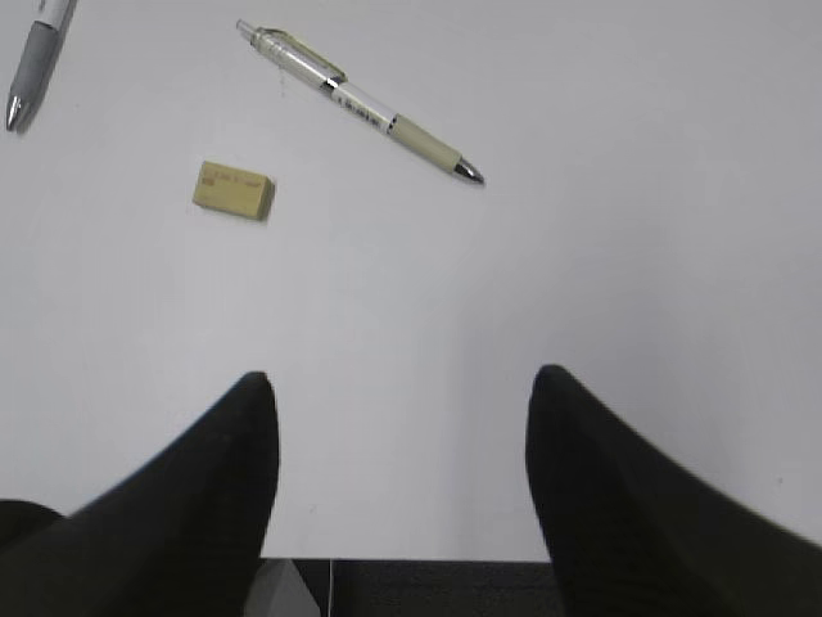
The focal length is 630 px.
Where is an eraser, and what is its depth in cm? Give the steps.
Location: (231, 188)
Opposite edges: (229, 213), (240, 170)
Size in pixels = sqrt((240 - 229)^2 + (213 - 170)^2) = 44 px
Actual size: about 2.2 cm
Distance from the camera = focal length * actual size / size in pixels = 630 * 2.2 / 44 = 31.5 cm
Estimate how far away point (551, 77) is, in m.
0.329
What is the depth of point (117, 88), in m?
0.318
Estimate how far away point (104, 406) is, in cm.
30.4
